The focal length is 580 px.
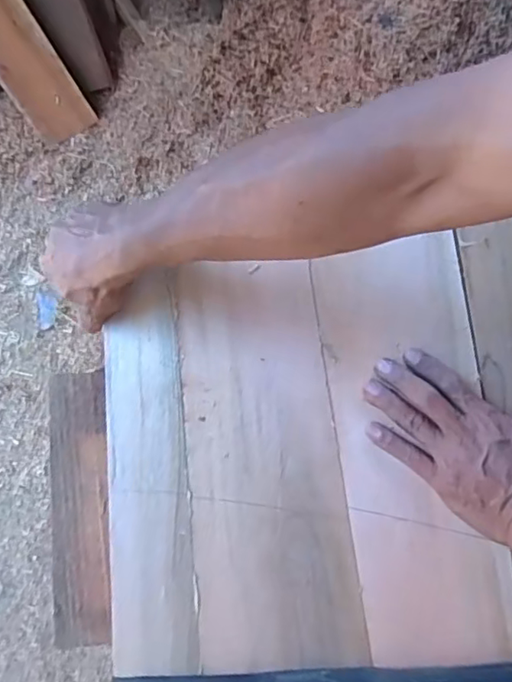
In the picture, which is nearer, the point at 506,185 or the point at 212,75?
the point at 506,185

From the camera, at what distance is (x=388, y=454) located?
0.48 metres

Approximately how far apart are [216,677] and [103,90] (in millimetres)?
1012

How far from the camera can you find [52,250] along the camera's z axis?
0.49 metres

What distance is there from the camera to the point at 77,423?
526 mm

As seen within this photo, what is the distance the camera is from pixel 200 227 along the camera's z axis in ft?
1.19

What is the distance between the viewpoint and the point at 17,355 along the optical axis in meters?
1.05

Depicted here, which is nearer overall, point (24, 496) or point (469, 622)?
point (469, 622)

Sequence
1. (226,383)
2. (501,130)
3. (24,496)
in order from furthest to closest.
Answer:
(24,496) > (226,383) > (501,130)

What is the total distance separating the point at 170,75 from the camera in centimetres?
106.1

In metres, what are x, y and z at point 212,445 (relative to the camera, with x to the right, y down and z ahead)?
(-0.036, 0.086, 0.485)

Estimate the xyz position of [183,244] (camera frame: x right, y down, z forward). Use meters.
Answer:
(-0.047, -0.064, 0.378)

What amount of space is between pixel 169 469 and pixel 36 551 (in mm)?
637

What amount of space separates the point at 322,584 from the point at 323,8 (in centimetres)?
87.9

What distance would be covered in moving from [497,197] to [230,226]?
0.15m

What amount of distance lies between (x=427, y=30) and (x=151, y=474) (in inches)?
30.28

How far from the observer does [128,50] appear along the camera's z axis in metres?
1.08

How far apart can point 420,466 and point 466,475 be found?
1.42 inches

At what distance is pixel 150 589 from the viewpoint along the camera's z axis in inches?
18.12

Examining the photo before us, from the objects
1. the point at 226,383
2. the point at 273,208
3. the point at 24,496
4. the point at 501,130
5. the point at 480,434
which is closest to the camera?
the point at 501,130

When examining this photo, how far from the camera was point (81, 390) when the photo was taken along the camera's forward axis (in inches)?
21.13

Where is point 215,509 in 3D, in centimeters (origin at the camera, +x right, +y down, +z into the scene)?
(-3.3, 13.6, 47.5)

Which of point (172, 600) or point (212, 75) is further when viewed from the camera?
point (212, 75)
